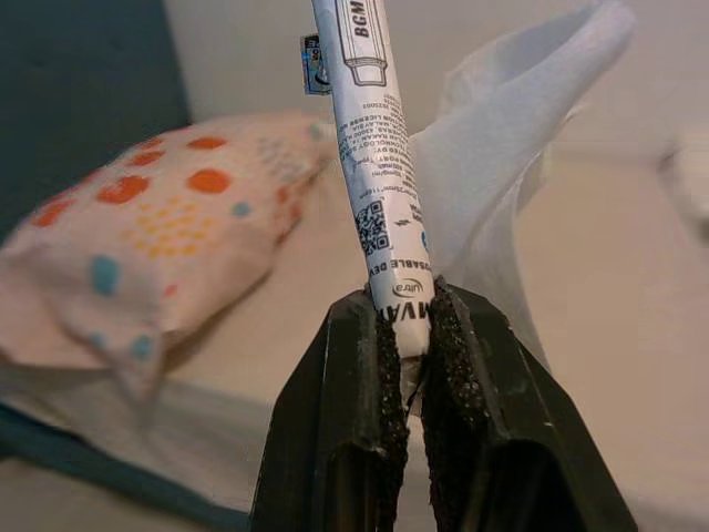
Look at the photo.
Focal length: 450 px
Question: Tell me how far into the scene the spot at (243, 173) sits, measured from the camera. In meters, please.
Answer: about 0.712m

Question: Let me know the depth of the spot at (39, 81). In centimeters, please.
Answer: about 89.5cm

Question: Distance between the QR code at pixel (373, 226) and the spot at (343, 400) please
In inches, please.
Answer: about 1.7in

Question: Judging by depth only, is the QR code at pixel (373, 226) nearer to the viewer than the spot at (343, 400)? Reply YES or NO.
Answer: NO

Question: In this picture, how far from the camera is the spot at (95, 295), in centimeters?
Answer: about 54.0cm

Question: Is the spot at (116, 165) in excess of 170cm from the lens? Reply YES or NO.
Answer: NO

